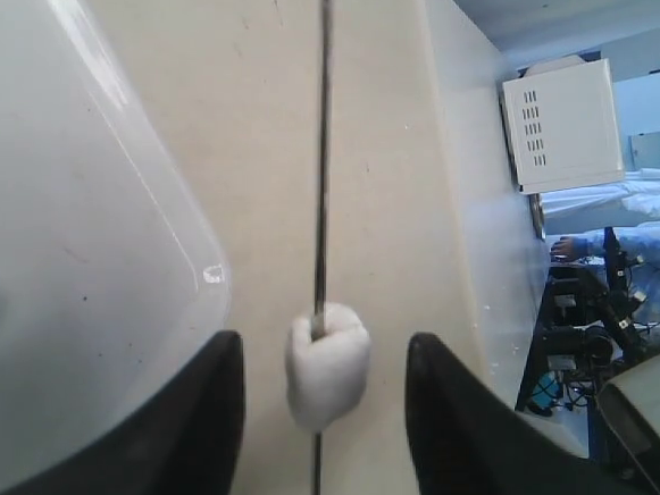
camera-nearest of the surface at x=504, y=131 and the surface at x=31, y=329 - The surface at x=31, y=329
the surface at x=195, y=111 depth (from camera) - 11.9 inches
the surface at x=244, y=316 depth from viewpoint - 12.5 inches
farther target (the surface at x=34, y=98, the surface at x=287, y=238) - The surface at x=287, y=238
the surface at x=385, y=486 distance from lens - 18.1 inches
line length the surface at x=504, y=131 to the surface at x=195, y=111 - 47.8 inches
